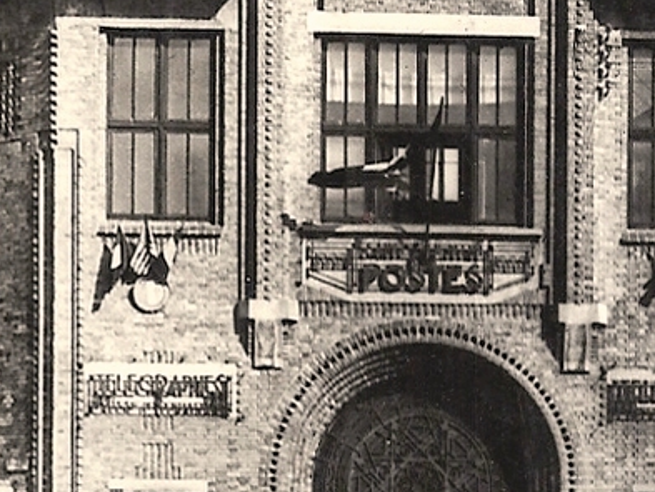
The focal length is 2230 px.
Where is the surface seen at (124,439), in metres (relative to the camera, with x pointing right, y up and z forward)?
(-2.50, -2.39, 27.73)

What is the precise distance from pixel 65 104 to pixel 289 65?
2830 mm

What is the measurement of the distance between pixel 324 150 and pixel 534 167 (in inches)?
104

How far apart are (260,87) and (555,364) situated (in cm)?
506

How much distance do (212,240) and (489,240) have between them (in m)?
3.46

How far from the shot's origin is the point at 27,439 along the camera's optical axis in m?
28.1

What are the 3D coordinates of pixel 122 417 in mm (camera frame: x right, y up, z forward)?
(-2527, -2121, 27762)

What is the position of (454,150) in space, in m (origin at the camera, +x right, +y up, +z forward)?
(1.59, 1.20, 28.05)

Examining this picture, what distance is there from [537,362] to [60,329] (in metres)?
5.94

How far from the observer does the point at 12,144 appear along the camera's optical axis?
28.5m

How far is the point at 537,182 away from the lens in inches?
1099

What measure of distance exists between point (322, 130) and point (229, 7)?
197cm

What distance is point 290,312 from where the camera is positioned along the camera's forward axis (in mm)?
27820

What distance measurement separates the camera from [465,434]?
1115 inches

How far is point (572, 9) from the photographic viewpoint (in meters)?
28.1

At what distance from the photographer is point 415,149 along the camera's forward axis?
27.9 metres

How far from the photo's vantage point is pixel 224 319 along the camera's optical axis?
2797 centimetres

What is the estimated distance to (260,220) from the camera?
2783cm
